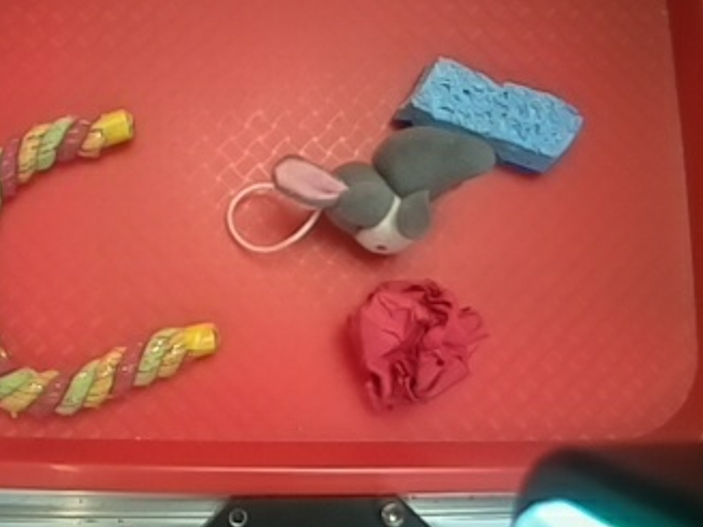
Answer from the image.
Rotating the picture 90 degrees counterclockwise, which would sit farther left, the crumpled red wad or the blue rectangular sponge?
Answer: the blue rectangular sponge
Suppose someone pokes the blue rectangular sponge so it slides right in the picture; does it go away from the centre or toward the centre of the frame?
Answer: away from the centre
